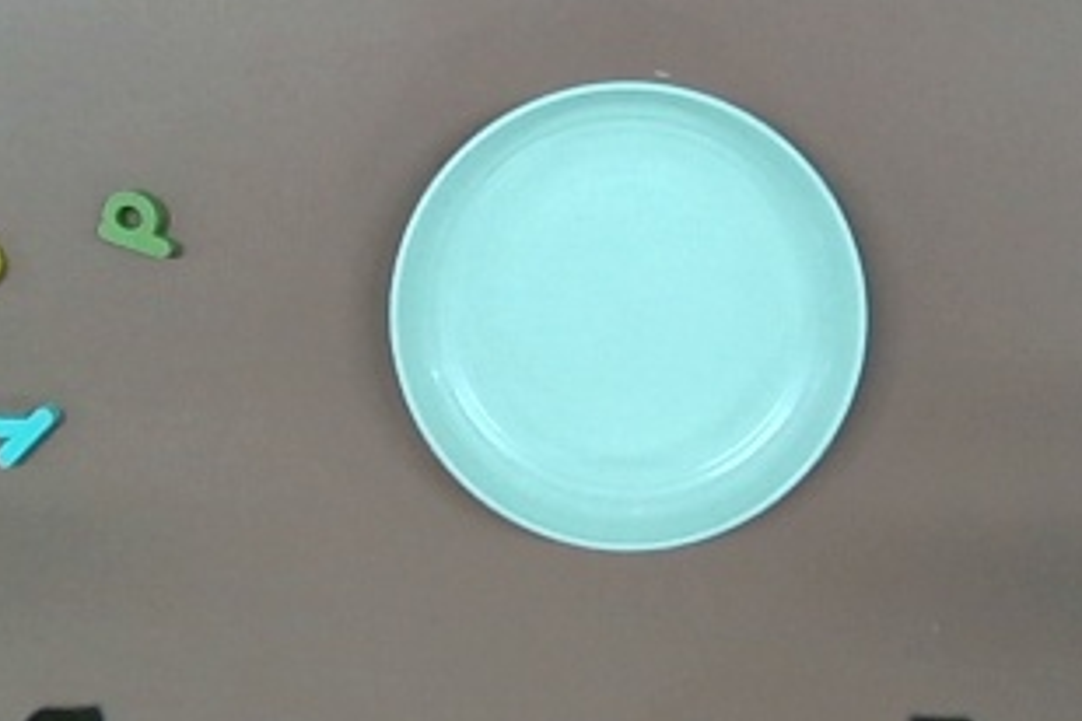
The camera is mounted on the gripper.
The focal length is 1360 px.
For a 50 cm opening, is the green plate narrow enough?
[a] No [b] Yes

b

